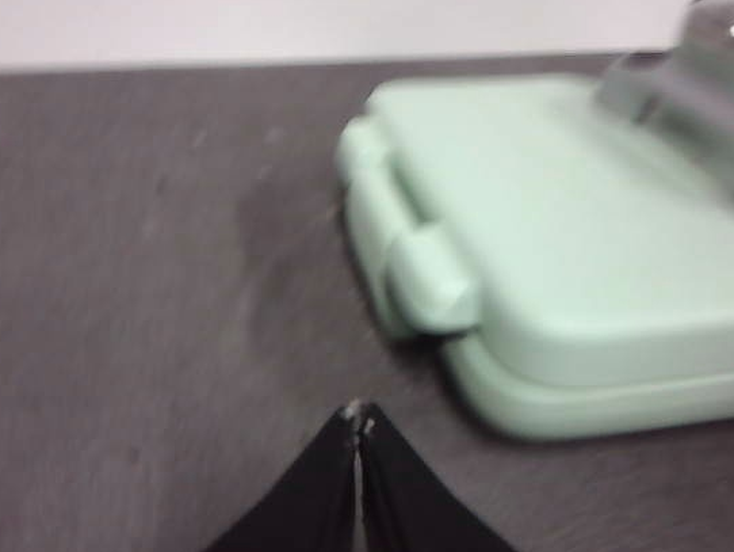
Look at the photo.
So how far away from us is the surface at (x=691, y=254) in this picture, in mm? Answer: ~259mm.
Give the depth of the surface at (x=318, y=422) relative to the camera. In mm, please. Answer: ~286mm.
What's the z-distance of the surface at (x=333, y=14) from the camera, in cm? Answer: ~67.2cm.
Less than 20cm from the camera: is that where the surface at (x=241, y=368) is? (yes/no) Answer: No.
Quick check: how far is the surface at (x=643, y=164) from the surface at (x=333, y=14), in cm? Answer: ~45.6cm.
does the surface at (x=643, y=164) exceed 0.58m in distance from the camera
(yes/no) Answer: No.
